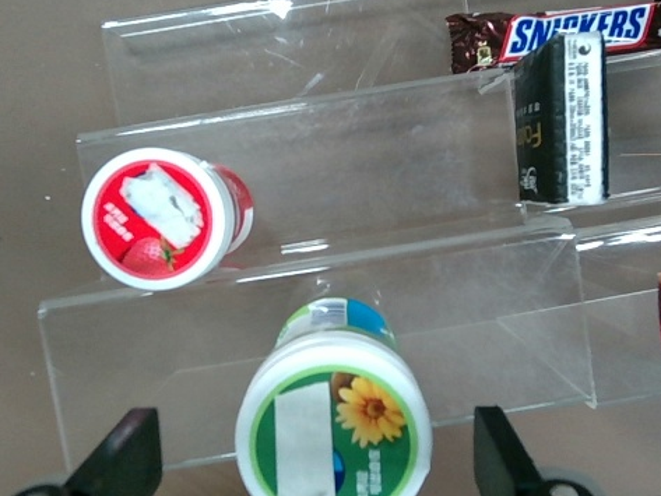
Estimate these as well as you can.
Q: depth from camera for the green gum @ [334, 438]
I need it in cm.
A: Around 14 centimetres
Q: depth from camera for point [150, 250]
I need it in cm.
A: Around 21 centimetres
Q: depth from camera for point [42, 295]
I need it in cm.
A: Around 38 centimetres
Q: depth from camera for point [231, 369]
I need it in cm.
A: Around 23 centimetres
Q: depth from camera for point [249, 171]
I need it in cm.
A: Around 29 centimetres
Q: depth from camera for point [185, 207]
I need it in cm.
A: Around 20 centimetres
